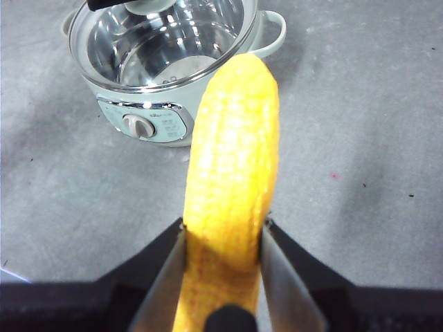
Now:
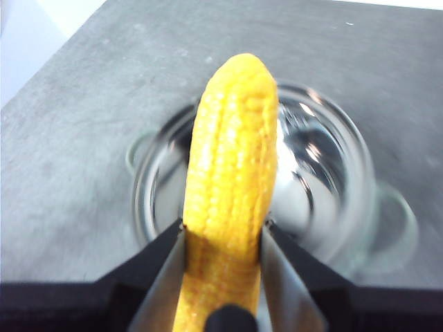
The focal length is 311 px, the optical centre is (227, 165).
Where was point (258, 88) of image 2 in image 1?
moved
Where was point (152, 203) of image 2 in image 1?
[90, 59]
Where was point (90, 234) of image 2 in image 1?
[30, 130]
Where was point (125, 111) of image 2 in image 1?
[49, 32]
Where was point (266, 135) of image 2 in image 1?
moved
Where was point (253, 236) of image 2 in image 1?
moved
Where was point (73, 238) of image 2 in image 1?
[13, 137]
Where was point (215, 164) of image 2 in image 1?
moved
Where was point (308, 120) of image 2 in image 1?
out of view
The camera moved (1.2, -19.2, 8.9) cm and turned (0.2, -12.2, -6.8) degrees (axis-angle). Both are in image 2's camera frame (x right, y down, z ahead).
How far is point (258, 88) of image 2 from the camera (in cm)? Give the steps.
In image 1: it moved, so can't triangulate
Depth by eye: about 11.5 cm
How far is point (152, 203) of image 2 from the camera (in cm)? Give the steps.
In image 1: (90, 59)
Lens distortion: small
Corrected for the turn = (90, 59) rotated by (-0.2, 12.2, 6.8) degrees = (176, 56)
Shift in y = 56 - 203 = -147 px
Pixels from centre = 56 - 165 = -109 px
Depth = (focal length * move down - pixels from centre * move ahead) / shift = (311 * (-19.2) - (-109) * 8.9) / (-147) = (-5971.2 - (-970.1)) / (-147) = -5001.1 / (-147) = 34.0 cm
